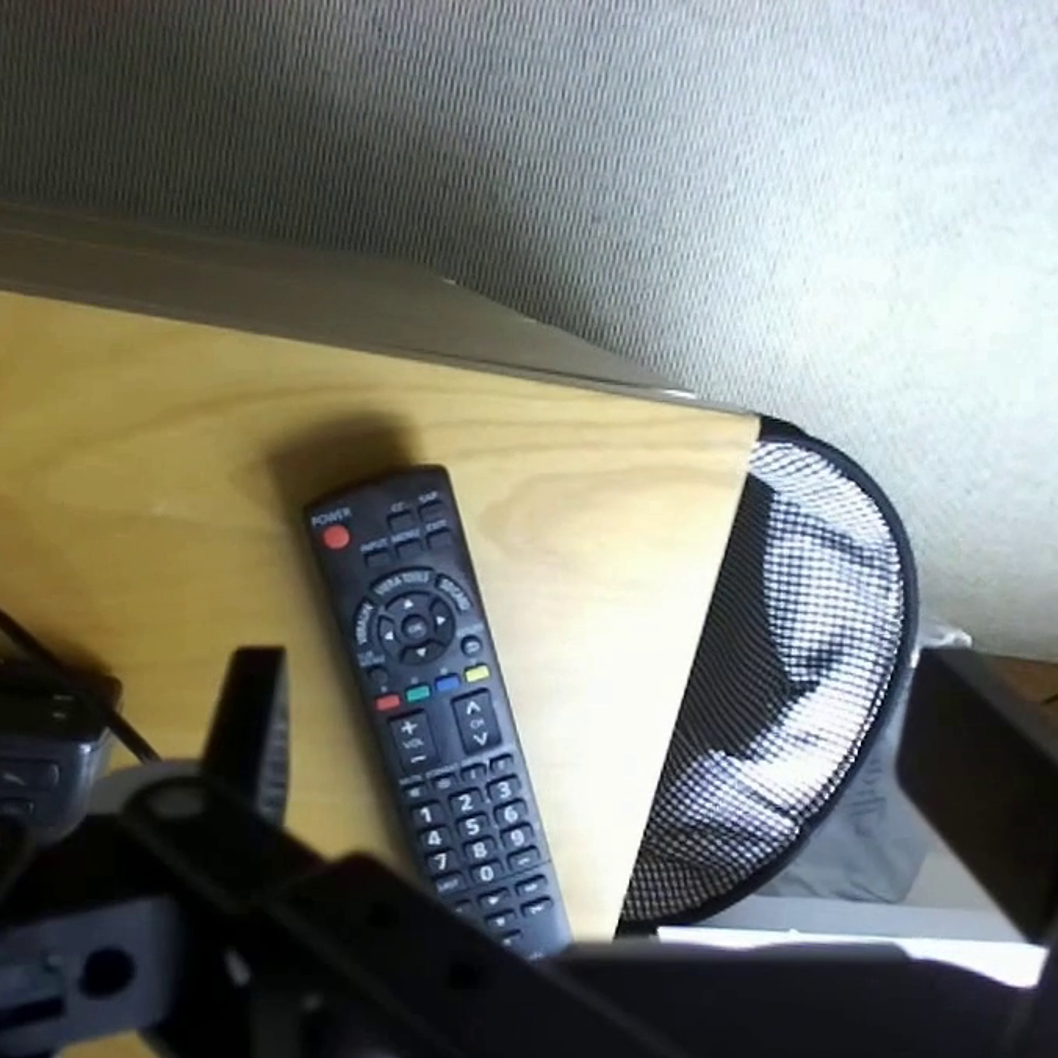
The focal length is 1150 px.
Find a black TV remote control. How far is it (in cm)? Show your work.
Location: (385, 526)
Opposite edges: (376, 741), (508, 702)
Size in pixels = √((508 - 376)² + (741 - 702)²) = 138 px
Physical size ≈ 4.8 cm
Depth = focal length × physical size / size in pixels = 1150 × 4.8 / 138 = 40.0 cm
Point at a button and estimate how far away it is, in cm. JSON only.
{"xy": [406, 725], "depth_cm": 39.7}
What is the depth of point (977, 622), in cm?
130.9
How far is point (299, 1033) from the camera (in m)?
0.096
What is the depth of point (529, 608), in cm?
41.2
